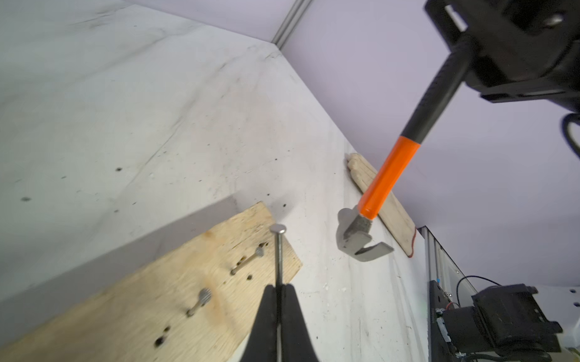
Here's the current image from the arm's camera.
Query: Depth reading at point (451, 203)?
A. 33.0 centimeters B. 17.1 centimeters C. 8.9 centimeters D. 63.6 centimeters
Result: D
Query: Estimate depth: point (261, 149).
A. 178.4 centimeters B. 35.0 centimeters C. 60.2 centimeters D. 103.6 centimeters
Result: B
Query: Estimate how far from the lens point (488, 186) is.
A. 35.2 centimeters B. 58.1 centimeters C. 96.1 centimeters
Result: B
